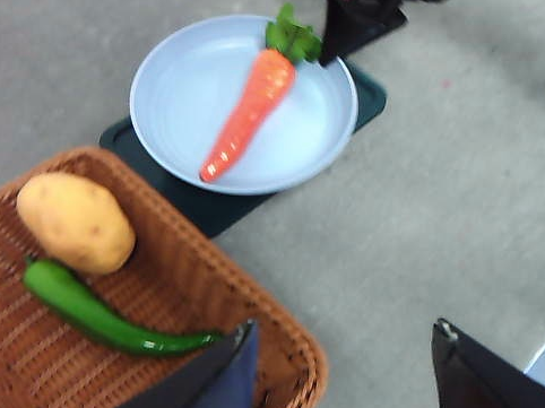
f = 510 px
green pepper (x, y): x=102, y=312
